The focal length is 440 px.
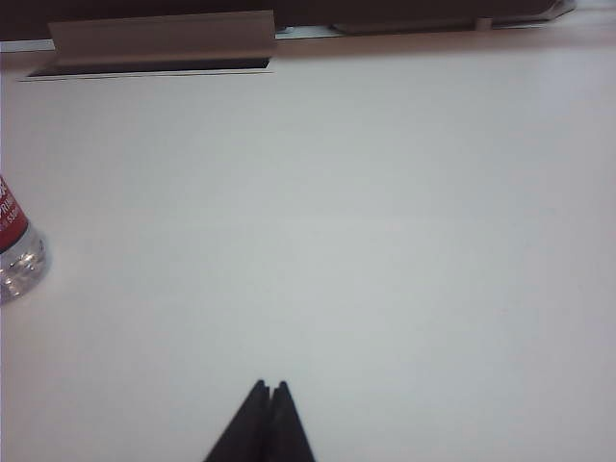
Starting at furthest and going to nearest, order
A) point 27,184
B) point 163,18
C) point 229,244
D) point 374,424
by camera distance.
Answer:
point 163,18 > point 27,184 > point 229,244 > point 374,424

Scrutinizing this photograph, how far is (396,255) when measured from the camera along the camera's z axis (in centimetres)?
30.0

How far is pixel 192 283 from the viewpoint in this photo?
0.961 feet

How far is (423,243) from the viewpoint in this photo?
0.308 m

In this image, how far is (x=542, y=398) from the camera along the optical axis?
214mm

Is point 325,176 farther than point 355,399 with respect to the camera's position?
Yes

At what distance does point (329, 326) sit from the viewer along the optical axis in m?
0.256

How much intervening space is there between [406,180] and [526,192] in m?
0.093

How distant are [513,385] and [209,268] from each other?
198mm

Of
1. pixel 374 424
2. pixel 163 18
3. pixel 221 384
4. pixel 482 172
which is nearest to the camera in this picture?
pixel 374 424

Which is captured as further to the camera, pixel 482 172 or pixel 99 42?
pixel 99 42

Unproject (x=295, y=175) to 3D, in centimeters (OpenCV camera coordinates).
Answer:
(-1.7, -4.8, 39.1)

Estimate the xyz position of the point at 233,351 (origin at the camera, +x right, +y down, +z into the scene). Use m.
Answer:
(-0.045, 0.069, 0.248)

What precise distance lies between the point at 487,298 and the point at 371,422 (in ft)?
0.352

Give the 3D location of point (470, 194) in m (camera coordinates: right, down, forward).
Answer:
(0.125, -0.028, 0.350)

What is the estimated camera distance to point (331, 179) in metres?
0.383

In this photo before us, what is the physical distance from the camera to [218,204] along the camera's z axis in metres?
0.364

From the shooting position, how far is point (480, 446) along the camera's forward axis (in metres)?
0.198

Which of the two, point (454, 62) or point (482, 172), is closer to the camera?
point (482, 172)

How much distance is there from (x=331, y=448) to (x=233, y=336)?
8.6 cm

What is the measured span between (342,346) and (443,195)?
0.166 meters

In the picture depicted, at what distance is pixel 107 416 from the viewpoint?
0.730 ft

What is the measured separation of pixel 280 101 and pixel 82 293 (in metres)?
0.324
